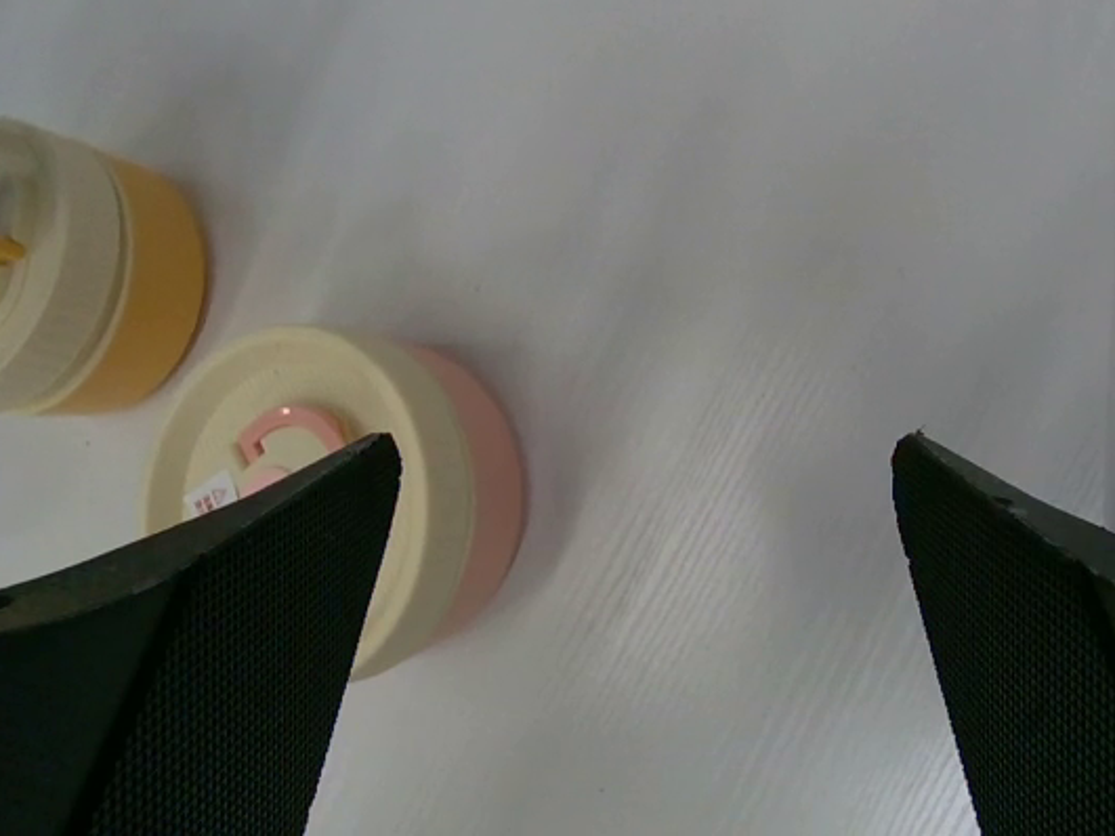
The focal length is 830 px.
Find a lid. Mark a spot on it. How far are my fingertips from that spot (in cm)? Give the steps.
Where the fingertips would meet: pixel (640, 451), depth ≈ 14.9 cm
Lid: pixel (57, 236), depth ≈ 29.8 cm
Ahead = object depth - fingertip depth = 29.8 - 14.9 = 14.9 cm
Right of the fingertips ≈ -21.7 cm
Down from the fingertips ≈ -5.8 cm
Straight-line distance = √(ahead² + right² + down²) = √(14.9² + (-21.7)² + (-5.8)²) = 27.0 cm
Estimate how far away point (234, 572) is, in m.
0.09
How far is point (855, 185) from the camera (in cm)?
26.6
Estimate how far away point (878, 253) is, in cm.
26.1
